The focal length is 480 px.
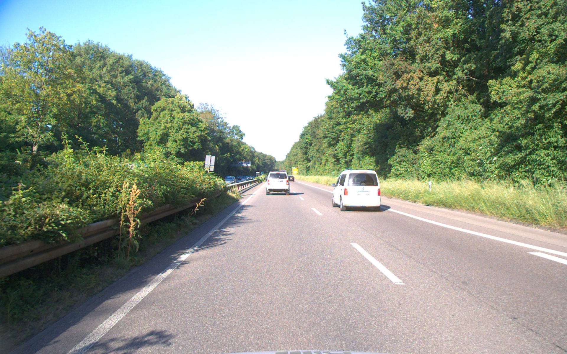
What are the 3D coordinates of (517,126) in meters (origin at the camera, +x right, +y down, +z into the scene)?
(11.41, -2.27, 23.69)

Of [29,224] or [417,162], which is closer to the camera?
[29,224]

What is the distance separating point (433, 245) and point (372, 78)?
2785 centimetres

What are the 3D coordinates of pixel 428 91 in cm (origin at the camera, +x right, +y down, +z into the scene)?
(987, -550, 3348)

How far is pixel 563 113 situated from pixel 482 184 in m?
4.58

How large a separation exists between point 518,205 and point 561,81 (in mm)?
5067

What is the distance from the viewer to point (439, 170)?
3354 cm

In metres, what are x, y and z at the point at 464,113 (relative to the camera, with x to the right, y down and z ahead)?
(11.39, -3.71, 30.74)

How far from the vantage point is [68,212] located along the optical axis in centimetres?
571

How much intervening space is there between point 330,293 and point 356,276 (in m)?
1.18

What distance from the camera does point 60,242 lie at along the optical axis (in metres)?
5.87

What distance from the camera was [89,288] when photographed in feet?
20.0

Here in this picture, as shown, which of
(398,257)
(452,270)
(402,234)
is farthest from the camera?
(402,234)

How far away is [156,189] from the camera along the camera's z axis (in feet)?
34.4

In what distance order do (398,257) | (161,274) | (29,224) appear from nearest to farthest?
(29,224) → (161,274) → (398,257)

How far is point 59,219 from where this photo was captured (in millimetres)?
5626

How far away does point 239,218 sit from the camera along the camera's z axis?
16.3 metres

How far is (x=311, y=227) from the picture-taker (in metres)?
13.8

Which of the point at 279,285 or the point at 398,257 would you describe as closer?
the point at 279,285

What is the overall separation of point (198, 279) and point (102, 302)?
5.13 feet

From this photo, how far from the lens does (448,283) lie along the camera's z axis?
22.7 feet

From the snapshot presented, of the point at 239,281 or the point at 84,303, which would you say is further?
the point at 239,281

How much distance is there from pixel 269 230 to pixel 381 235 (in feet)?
9.92
